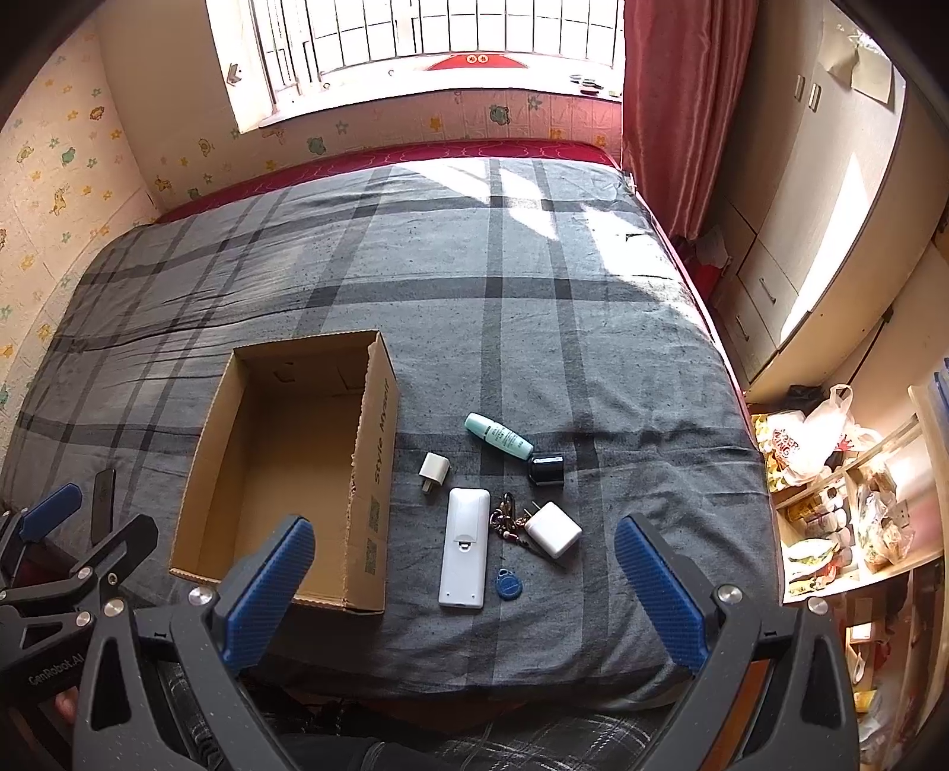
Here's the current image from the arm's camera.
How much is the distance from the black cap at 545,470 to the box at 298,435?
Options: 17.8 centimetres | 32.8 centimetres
32.8 centimetres
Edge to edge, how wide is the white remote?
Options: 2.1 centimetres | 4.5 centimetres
4.5 centimetres
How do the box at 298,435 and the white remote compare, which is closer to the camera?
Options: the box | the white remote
the white remote
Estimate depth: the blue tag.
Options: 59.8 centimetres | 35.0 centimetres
35.0 centimetres
